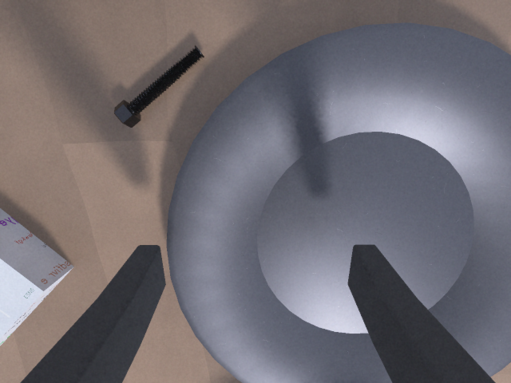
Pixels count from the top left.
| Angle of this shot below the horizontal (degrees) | 76 |
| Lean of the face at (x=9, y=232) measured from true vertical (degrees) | 0 |
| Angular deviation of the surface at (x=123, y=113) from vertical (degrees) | 90 |
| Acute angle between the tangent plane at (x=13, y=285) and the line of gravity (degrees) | 90 |
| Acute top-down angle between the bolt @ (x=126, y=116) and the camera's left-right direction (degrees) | 38 |
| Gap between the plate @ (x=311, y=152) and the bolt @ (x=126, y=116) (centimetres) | 2.2 |
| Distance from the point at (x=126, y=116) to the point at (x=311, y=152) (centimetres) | 8.0 |
